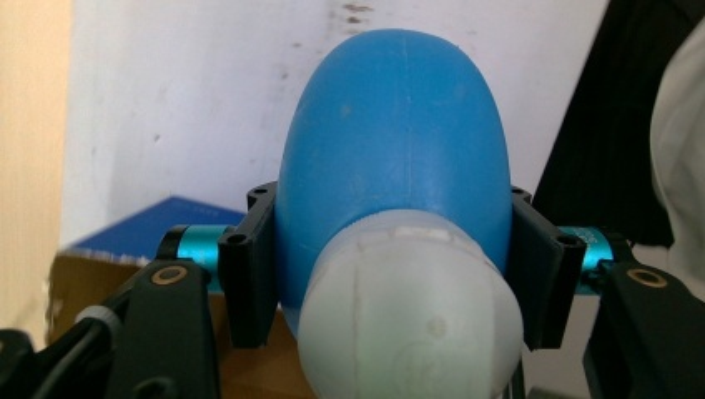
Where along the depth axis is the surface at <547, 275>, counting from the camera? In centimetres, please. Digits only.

8

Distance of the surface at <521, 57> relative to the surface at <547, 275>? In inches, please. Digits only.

14

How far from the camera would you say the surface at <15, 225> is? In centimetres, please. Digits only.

40

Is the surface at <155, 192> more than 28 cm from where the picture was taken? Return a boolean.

True

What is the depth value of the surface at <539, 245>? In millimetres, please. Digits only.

81

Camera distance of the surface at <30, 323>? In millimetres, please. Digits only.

430

